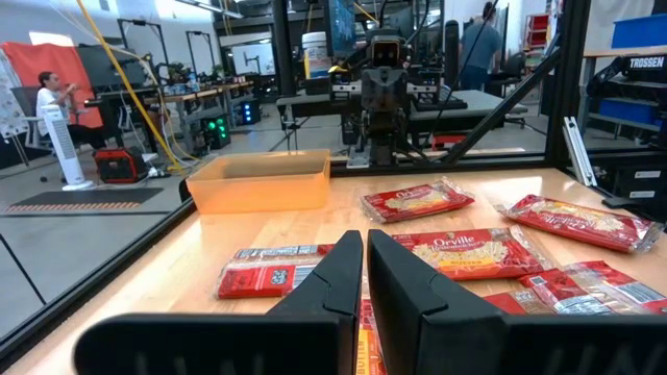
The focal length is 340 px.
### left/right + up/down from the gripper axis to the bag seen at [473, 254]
Right 15.3 cm; down 15.4 cm

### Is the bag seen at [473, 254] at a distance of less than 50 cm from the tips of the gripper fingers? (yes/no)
Yes

